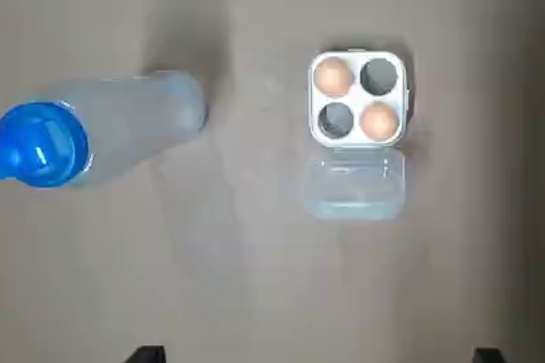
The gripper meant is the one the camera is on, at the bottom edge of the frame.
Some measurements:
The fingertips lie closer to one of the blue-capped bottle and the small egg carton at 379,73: the blue-capped bottle.
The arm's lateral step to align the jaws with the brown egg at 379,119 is three centimetres to the right.
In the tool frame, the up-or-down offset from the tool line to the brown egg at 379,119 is seven centimetres up.
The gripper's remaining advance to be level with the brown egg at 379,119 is forty-one centimetres.
